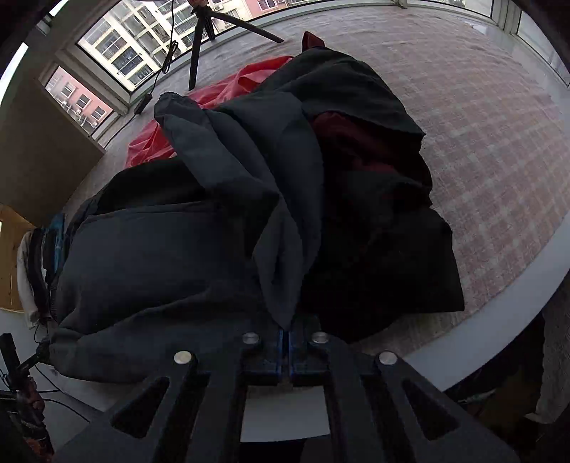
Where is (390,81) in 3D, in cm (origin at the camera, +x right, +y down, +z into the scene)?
(14.4, -21.3, 22.0)

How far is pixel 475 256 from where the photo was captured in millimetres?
145

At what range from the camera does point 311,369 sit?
0.062 meters

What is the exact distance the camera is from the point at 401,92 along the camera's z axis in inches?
8.33

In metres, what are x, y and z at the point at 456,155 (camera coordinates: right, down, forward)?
(0.182, -0.087, 0.170)

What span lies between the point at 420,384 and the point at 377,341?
0.126 metres

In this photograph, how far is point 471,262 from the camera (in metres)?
0.145

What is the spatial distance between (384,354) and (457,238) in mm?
158

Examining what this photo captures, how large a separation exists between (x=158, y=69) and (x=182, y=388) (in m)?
0.701

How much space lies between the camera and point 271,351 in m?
0.069

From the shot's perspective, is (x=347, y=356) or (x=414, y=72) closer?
(x=347, y=356)

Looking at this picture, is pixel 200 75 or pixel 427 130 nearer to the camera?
pixel 427 130

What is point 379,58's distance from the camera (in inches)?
9.38

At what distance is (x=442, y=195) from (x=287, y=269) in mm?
174

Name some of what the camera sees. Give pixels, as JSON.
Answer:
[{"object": "black garment", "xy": [374, 199]}, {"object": "red garment", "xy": [228, 89]}]

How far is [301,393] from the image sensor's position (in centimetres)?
16.8

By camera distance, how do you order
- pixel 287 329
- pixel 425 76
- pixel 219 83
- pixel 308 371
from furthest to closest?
pixel 219 83 → pixel 425 76 → pixel 287 329 → pixel 308 371

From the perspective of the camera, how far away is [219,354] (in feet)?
0.206
